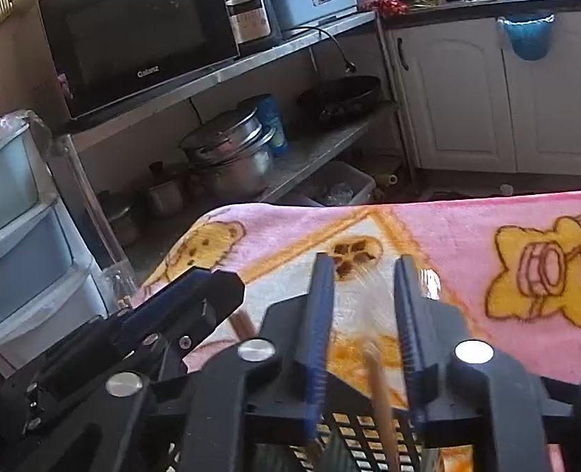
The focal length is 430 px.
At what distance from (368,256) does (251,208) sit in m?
0.26

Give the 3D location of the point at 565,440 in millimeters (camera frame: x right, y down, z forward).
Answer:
(51, 44, 66)

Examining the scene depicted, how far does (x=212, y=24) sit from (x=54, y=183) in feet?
1.56

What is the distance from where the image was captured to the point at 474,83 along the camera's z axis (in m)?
1.31

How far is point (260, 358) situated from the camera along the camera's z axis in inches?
3.37

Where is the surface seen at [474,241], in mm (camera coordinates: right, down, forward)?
(218, 11, 482)

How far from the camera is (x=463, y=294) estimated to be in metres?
0.42

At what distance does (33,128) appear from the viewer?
0.74 metres

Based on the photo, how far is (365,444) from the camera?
9.29 inches

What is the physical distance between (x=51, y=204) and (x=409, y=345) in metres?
0.86

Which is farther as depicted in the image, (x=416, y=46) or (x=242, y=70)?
(x=416, y=46)

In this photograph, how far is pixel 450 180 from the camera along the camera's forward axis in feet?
5.34

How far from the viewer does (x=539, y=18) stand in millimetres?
1028

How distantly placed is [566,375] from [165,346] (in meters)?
0.31

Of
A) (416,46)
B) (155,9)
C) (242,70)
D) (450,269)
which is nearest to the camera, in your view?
(450,269)

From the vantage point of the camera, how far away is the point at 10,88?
2.962 feet

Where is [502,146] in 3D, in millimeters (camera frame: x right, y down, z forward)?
(758, -308, 1393)

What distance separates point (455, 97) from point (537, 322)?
125.0cm

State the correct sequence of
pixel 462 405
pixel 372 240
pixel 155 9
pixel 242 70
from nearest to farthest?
pixel 462 405, pixel 372 240, pixel 155 9, pixel 242 70

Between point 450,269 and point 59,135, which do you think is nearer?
point 450,269

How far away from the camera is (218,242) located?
0.68 metres

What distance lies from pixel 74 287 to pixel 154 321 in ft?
2.49

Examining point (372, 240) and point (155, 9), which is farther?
point (155, 9)
